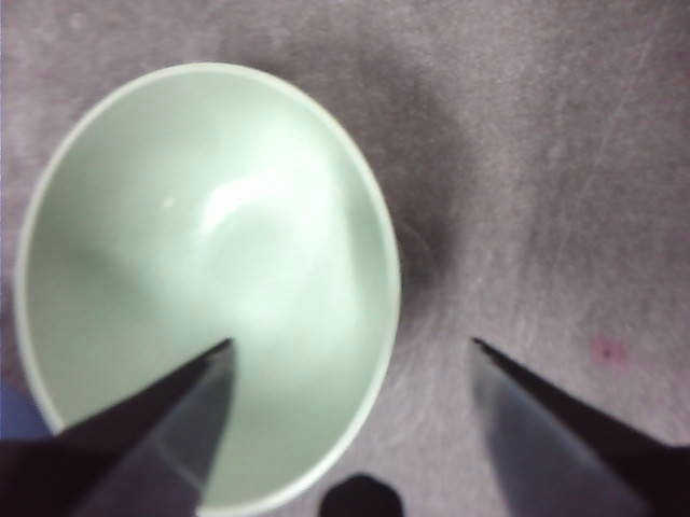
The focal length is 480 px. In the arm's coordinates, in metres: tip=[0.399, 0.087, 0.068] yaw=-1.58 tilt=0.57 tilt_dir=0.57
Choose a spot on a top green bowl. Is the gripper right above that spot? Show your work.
Top green bowl: pixel (207, 209)
Spot straight below the gripper: (377, 344)
Offset right in the picture ≈ -0.072 m
Offset up in the picture ≈ 0.050 m
Picture right, in the arm's axes = (cos(yaw), sin(yaw)) = (cos(-1.58), sin(-1.58)) = (-0.009, -1.000)
Picture up, in the arm's axes = (-sin(yaw), cos(yaw)) = (1.000, -0.009)
Move = offset right × picture right + offset up × picture up = -0.072 × (-0.009, -1.000) + 0.050 × (1.000, -0.009) = (0.051, 0.072) m
New position = tip + move = (0.399, 0.087) + (0.051, 0.072) = (0.450, 0.159) m
Length of the move = √(0.051² + 0.072²) = 0.088 m
Lined up (within 0.02 m)? 0.088 ≥ 0.02, so no
